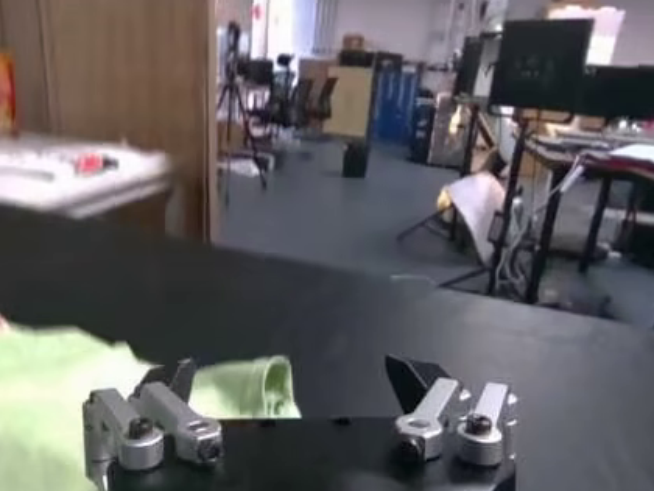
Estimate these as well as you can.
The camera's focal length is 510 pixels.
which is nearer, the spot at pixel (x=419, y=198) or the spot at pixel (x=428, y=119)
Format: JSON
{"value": "spot at pixel (x=419, y=198)"}

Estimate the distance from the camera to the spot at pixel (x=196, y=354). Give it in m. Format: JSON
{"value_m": 0.40}

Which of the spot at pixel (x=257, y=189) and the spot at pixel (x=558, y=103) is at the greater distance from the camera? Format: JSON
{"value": "spot at pixel (x=257, y=189)"}

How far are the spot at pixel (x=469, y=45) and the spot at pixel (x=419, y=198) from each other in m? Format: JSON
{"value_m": 1.94}

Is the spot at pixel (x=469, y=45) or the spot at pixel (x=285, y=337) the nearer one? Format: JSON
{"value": "spot at pixel (x=285, y=337)"}

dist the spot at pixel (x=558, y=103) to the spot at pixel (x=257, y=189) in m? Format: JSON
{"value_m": 2.87}

